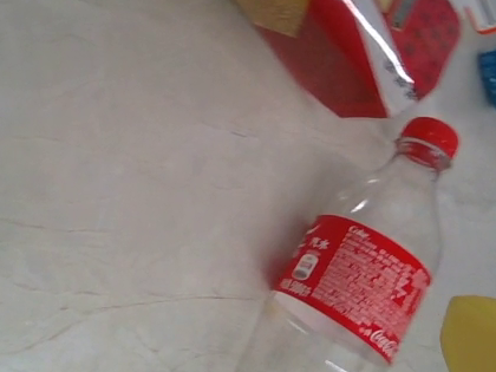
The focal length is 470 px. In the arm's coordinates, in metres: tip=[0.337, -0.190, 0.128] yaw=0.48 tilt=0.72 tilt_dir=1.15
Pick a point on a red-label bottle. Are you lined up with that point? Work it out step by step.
Red-label bottle: at (354, 275)
Going straight down, the gripper lands at: (51, 231)
Gap right in the picture ≈ 0.111 m
Gap up in the picture ≈ -0.023 m
Picture right, in the arm's axes = (cos(yaw), sin(yaw)) = (cos(0.48), sin(0.48)) = (0.887, 0.462)
Picture up, in the arm's axes = (-sin(yaw), cos(yaw)) = (-0.462, 0.887)
Move = gap right × picture right + gap up × picture up = 0.111 × (0.887, 0.462) + (-0.023) × (-0.462, 0.887) = (0.109, 0.031) m
New position = tip + move = (0.337, -0.190) + (0.109, 0.031) = (0.446, -0.159) m
Length of the move = √(0.109² + 0.031²) = 0.113 m
Lined up (within 0.02 m)? 0.113 ≥ 0.02, so no
